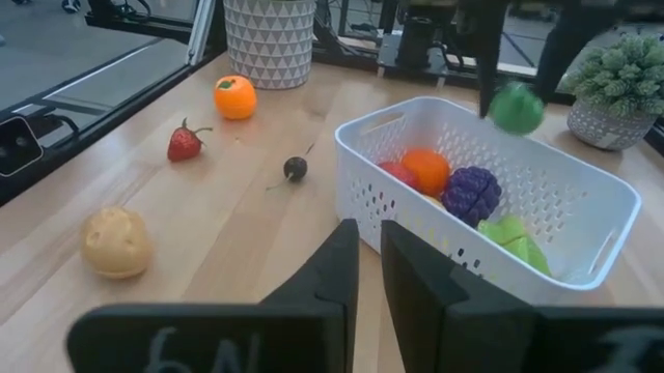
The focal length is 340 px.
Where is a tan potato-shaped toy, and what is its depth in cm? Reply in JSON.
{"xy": [116, 250], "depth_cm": 22.6}
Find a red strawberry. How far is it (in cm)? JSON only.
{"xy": [185, 143], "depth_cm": 34.7}
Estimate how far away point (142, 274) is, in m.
0.248
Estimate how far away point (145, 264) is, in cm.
23.8
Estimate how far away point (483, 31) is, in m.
0.233
